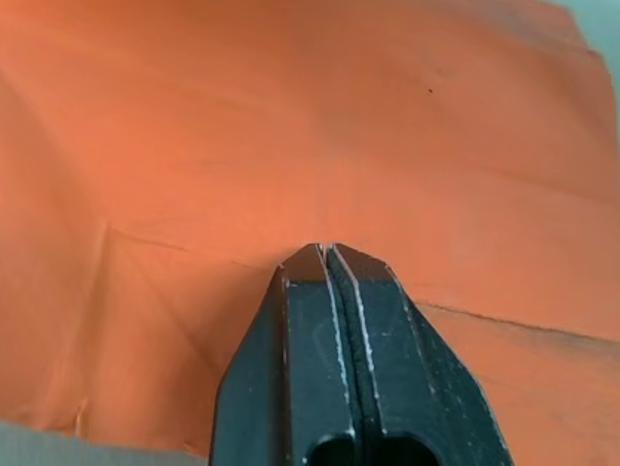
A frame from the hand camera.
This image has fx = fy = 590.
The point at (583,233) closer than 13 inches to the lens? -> yes
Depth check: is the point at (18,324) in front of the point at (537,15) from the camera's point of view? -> yes
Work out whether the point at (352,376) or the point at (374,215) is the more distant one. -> the point at (374,215)
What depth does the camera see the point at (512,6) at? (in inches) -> approximately 7.0 inches
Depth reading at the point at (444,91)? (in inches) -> approximately 5.6 inches
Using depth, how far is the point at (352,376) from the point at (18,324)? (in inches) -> approximately 1.9 inches
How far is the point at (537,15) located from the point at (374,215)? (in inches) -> approximately 4.2 inches
